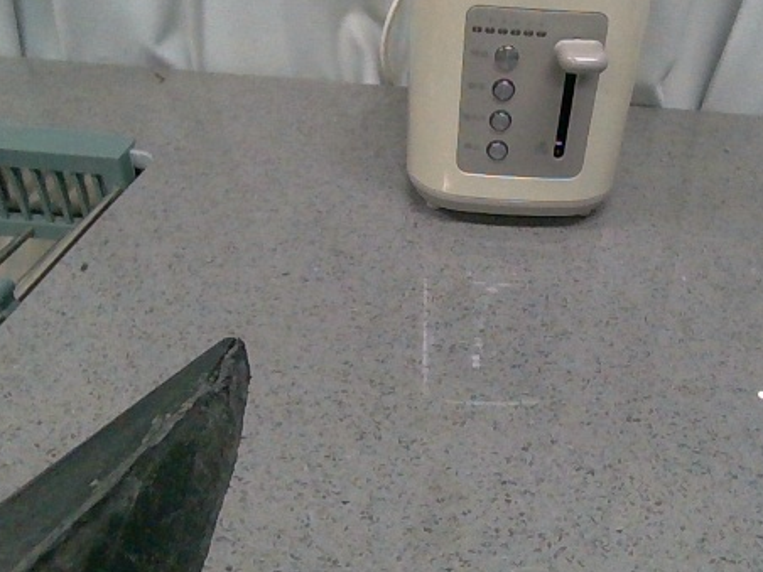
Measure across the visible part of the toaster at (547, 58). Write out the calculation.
Real size ≈ 14.4 cm
Edges: (410, 51), (636, 64)
Apparent size = √((636 − 410)² + (64 − 51)²) = 226 px
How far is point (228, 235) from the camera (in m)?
0.461
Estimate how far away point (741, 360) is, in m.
0.386
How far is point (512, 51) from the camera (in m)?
0.409
